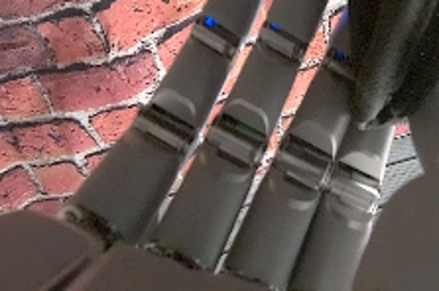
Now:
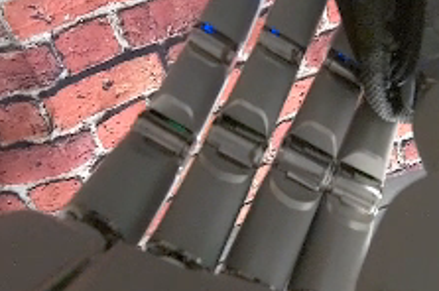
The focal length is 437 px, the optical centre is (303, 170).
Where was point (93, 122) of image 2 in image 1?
[153, 41]
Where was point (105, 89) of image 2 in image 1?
[165, 1]
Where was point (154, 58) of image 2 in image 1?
out of view
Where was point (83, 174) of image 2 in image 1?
[145, 101]
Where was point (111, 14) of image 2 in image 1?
out of view
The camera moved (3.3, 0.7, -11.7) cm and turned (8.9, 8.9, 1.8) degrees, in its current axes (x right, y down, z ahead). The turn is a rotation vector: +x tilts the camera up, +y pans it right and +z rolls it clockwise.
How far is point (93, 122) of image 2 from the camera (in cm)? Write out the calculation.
Match in image 1: (153, 41)
Lens distortion: small, but non-square pixels can throw off triangulation
Estimated depth ~ 70.9 cm
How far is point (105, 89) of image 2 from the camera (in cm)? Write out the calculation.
Match in image 1: (165, 1)
Lens distortion: small, but non-square pixels can throw off triangulation
Estimated depth ~ 69.6 cm
